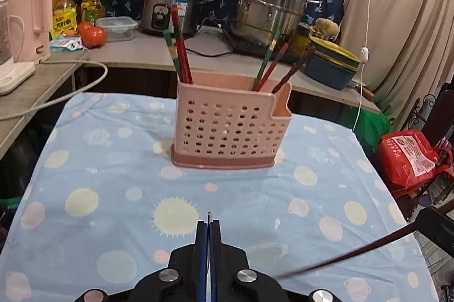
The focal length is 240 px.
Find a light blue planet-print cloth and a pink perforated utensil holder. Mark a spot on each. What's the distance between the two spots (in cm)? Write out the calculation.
Light blue planet-print cloth: pixel (103, 213), depth ≈ 30.9 cm
Pink perforated utensil holder: pixel (228, 126), depth ≈ 35.9 cm
Offset across the image ≈ 21.5 cm
Depth offset = 35.9 − 30.9 = 5.0 cm
Straight-line distance = √(offset across the image² + depth offset²) = √(21.5² + 5.0²) = 22.1 cm
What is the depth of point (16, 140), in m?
0.46
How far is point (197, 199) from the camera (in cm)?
35.7
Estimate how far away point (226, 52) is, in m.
0.83
